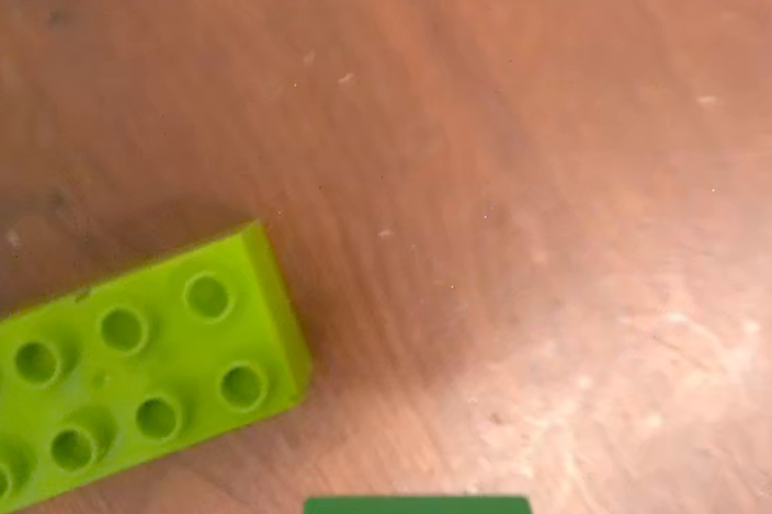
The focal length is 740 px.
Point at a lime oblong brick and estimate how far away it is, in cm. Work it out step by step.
Pixel: (168, 354)
Edge pixels: (83, 288), (149, 460)
Apparent span = sqrt((149 - 83)^2 + (460 - 288)^2) = 184 px
Real span: about 3.2 cm
Depth = focal length * real span / apparent span = 740 * 3.2 / 184 = 12.9 cm
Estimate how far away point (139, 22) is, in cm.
14.7
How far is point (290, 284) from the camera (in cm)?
15.5
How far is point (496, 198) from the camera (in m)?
0.154
